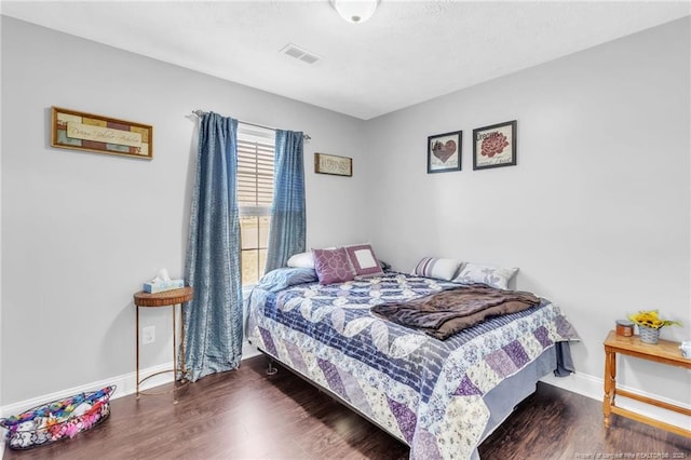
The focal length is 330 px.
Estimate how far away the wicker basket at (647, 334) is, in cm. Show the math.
Edges: (638, 334), (660, 334)
True span ≈ 13.3 cm
Span in the image = 660 − 638 = 22 px
Distance = focal length × true span ÷ span in the image = 330 × 13.3 ÷ 22 = 199.5 cm
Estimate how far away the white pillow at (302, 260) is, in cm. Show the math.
Edges: (287, 261), (314, 261)
True span ≈ 26.4 cm
Span in the image = 314 − 287 = 27 px
Distance = focal length × true span ÷ span in the image = 330 × 26.4 ÷ 27 = 322.7 cm
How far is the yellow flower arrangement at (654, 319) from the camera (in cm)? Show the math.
Edges: (628, 315), (681, 324)
True span ≈ 33.0 cm
Span in the image = √((681 − 628)² + (324 − 315)²) = 54 px
Distance = focal length × true span ÷ span in the image = 330 × 33.0 ÷ 54 = 201.7 cm
